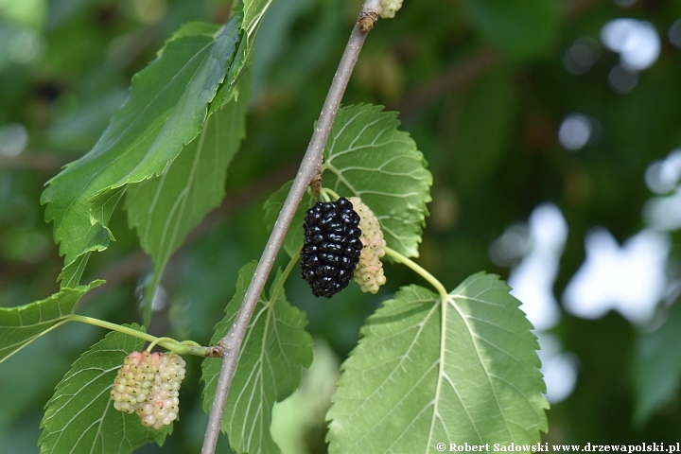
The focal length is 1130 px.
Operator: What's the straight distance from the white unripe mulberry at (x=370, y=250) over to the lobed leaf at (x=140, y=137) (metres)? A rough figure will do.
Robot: Around 0.06 metres.
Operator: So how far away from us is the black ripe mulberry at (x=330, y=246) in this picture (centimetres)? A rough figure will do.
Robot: 25 centimetres.
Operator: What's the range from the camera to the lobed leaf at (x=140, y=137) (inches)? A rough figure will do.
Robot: It's about 10 inches away.
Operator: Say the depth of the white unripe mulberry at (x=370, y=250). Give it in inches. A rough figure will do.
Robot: It's about 10 inches away.
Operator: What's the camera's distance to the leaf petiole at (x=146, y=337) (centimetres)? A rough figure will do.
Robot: 24 centimetres from the camera.
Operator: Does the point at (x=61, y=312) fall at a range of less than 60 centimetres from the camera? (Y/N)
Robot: Y
